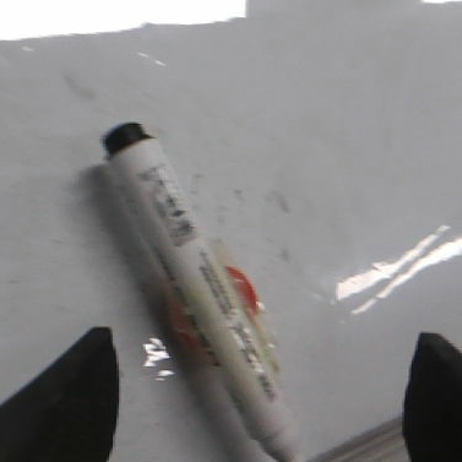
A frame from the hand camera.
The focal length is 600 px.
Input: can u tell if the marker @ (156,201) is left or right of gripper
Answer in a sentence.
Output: For alignment with the marker @ (156,201), the direction of travel is left.
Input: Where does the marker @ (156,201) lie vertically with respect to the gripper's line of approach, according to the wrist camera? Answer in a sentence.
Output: Looking through the wrist camera, the vertical separation between the gripper's forward line and the marker @ (156,201) is 0.9 centimetres up.
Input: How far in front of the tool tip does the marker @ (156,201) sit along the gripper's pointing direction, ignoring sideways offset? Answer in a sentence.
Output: Projected onto the approach axis, the distance from the fingertips to the marker @ (156,201) comes to 7.1 centimetres.
